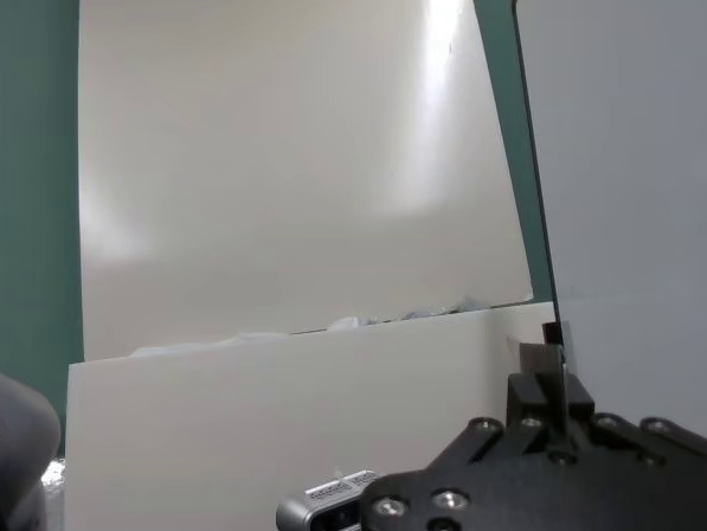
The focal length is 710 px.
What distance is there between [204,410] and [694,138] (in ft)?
2.73

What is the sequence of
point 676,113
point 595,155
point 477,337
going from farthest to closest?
point 477,337 > point 595,155 > point 676,113

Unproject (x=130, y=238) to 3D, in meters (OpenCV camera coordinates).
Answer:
(-0.420, -0.050, 1.366)

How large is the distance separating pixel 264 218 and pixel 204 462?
0.46 m

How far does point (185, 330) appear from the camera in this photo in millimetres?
1315

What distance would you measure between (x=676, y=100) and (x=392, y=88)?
0.93 metres

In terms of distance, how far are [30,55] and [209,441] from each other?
0.90 meters

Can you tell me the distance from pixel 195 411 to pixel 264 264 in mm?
336

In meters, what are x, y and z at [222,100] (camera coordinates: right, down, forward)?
(-0.255, -0.320, 1.403)

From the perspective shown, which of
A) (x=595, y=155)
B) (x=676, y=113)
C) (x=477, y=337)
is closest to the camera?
(x=676, y=113)

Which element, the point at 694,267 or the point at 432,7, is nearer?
the point at 694,267

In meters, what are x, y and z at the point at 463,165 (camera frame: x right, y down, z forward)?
(0.201, -0.183, 1.311)

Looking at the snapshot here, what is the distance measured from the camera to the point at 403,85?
1.35m

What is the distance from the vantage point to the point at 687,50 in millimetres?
439

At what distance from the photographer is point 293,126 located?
4.499 feet

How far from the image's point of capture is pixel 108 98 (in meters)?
1.43

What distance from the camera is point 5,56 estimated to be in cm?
148.0

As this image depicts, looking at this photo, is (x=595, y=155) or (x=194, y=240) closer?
(x=595, y=155)

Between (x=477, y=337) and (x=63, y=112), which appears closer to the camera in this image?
(x=477, y=337)

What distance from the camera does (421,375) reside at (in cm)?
109.6

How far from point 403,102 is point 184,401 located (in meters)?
0.67

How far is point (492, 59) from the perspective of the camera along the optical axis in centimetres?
134.9

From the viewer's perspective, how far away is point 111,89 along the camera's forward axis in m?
1.44
